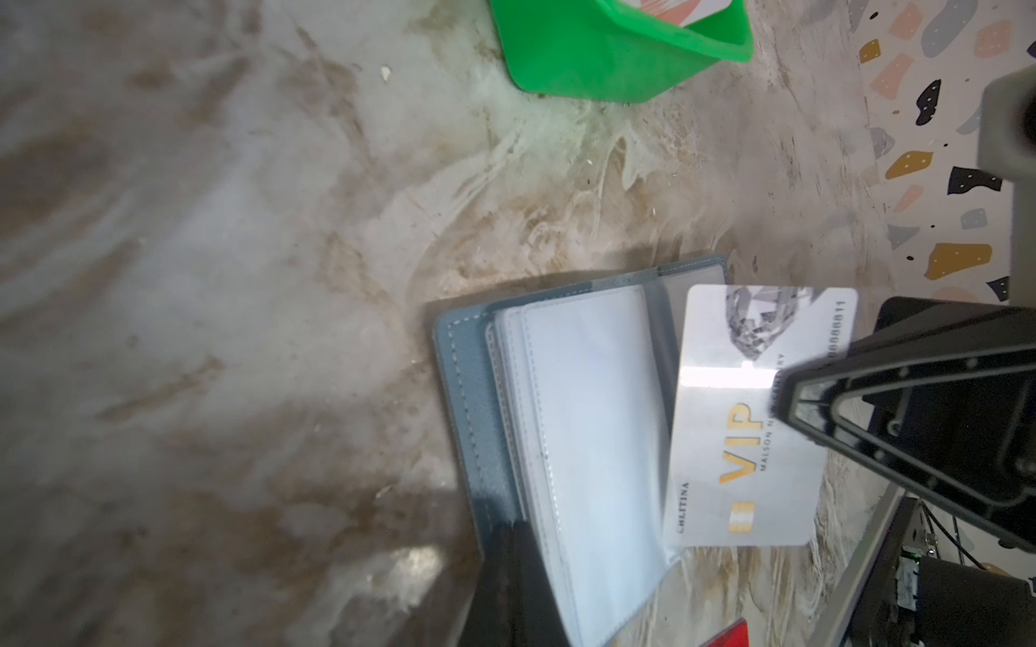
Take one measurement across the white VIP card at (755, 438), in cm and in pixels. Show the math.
Real size ≈ 8.1 cm
Edge pixels: (744, 545), (773, 286)
Size in pixels = √((773 − 744)² + (545 − 286)²) = 261 px
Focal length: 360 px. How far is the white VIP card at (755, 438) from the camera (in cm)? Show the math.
Distance from the camera = focal length × real size / size in pixels = 360 × 8.1 / 261 = 11.2 cm
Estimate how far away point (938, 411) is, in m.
0.109
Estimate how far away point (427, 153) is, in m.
0.097
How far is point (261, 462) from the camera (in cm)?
7.1
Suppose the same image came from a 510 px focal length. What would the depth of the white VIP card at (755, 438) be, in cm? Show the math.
Distance from the camera = focal length × real size / size in pixels = 510 × 8.1 / 261 = 15.8 cm
